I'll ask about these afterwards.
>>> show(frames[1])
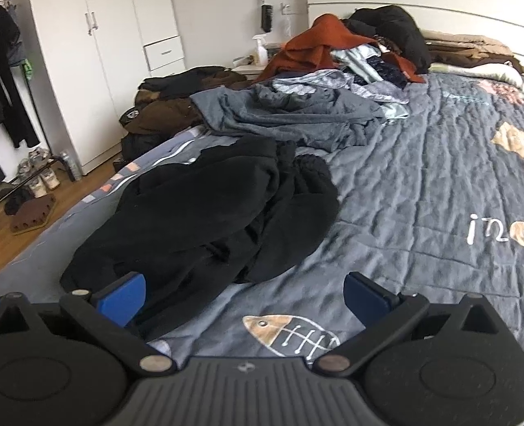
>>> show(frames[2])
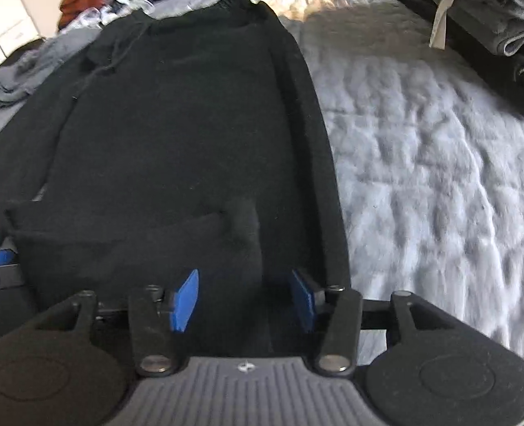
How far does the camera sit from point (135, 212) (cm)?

I'd say 21.9 centimetres.

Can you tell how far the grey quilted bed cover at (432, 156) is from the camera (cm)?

That's 20.6 centimetres.

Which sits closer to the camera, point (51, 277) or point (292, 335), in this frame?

Going with point (292, 335).

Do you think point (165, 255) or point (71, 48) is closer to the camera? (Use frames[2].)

Should be point (165, 255).

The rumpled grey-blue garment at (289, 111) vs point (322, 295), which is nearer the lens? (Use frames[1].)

Point (322, 295) sits closer.

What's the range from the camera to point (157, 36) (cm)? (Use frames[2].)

I'd estimate 44.2 centimetres.

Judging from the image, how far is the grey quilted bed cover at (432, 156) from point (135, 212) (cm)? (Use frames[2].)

Looks like 23.4 centimetres.

